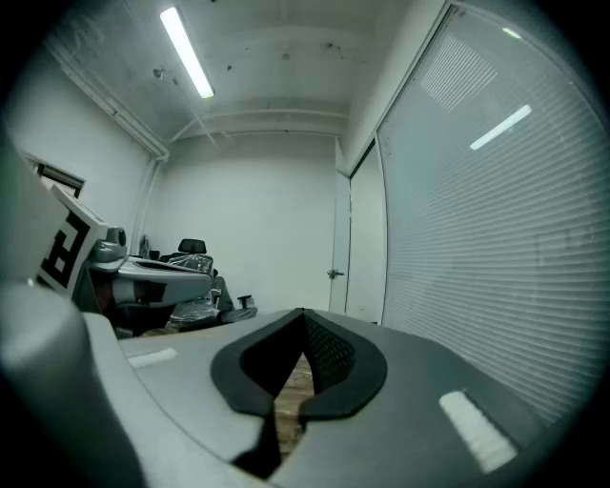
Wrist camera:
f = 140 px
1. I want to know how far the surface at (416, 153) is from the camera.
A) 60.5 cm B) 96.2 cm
A)
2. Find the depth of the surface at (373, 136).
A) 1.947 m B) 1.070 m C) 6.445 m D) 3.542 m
B)
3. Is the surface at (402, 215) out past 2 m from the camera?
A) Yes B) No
B)
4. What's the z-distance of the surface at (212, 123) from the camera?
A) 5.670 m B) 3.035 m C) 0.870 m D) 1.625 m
D)
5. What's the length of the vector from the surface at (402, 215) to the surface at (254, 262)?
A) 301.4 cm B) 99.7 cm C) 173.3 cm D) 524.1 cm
C)
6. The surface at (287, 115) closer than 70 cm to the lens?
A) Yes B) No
B)
